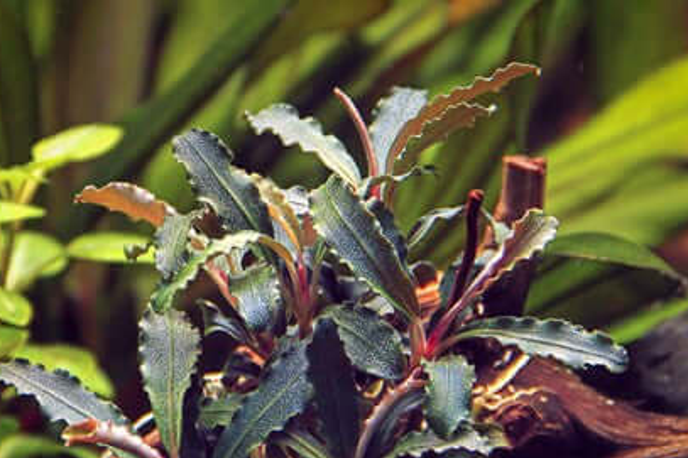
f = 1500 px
At its longest, the plant stem @ (360, 130) measures roughly 2.2 cm.
The span of the plant stem @ (360, 130) from edge to edge is 0.2 cm.
The span of the red plant stem @ (469, 240) along its longest direction is 2.1 cm.
The maximum extent of the narrow pointed leaf @ (551, 340) is roughly 3.1 cm.
The depth of the plant stem @ (360, 130) is 30.1 cm.
Measured point to point, the plant stem @ (360, 130) and the narrow pointed leaf @ (551, 340) are 5.8 cm apart.
